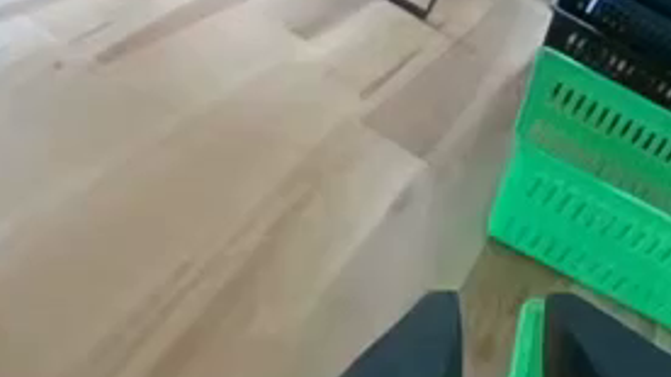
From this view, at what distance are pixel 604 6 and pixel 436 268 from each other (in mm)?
317

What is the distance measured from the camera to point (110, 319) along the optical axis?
255 mm

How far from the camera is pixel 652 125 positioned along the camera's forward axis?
0.400m

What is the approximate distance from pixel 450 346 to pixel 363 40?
1.289 feet

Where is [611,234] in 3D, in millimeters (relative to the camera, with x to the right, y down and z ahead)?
(119, 20, 325)

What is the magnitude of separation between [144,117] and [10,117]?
0.050m

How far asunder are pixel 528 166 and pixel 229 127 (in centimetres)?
13.1

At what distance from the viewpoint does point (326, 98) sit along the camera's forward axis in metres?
0.399

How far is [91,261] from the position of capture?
27.1 centimetres

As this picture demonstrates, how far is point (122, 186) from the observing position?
304 mm

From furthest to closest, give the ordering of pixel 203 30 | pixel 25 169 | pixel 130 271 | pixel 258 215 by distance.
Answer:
pixel 203 30 → pixel 258 215 → pixel 25 169 → pixel 130 271

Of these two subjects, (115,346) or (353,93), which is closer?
(115,346)

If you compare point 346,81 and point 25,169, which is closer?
point 25,169

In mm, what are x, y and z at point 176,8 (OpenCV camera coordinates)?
(-79, -92, 417)

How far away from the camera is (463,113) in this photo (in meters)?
0.439

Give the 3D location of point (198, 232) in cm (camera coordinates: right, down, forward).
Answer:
(-4.9, 1.6, 29.8)

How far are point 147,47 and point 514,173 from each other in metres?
0.179

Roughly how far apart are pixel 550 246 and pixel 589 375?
0.890 ft

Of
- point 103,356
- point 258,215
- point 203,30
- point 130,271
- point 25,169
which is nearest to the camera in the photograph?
point 103,356

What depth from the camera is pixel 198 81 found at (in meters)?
0.373

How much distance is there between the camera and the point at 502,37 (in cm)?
54.7

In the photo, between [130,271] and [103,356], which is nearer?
[103,356]

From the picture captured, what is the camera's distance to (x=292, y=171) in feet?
1.132
